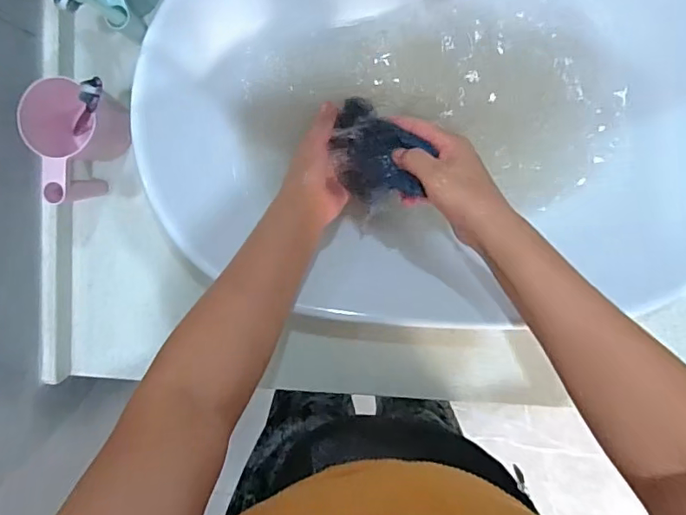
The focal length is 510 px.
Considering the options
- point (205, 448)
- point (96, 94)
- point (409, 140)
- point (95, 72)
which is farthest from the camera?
point (95, 72)

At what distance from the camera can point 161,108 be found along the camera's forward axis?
48.3cm

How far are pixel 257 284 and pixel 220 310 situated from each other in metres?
0.040

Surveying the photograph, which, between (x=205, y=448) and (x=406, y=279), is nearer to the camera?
(x=205, y=448)

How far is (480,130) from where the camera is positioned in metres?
0.585

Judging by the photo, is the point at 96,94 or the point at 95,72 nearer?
the point at 96,94

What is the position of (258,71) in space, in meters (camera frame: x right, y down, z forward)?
(-0.093, -0.204, 0.536)

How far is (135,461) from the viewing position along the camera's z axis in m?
0.294

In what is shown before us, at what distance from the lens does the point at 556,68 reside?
0.557 meters

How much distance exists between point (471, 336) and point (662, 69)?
12.51 inches

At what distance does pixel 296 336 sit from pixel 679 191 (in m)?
0.407

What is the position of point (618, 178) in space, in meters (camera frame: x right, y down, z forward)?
(0.281, -0.086, 0.568)

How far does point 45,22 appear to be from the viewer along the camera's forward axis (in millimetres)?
473

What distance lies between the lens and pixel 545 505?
1449 mm

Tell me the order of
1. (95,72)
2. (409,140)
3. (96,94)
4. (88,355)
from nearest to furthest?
(96,94)
(409,140)
(95,72)
(88,355)

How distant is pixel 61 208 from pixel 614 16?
23.79 inches

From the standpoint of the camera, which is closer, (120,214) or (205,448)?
(205,448)

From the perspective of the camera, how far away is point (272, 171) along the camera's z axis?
1.875 feet

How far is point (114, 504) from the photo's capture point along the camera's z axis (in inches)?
10.63

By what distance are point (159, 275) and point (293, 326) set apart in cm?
15.8

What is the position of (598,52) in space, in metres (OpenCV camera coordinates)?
(0.255, -0.210, 0.538)

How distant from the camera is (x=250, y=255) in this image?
42.5 centimetres

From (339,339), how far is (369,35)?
0.335m
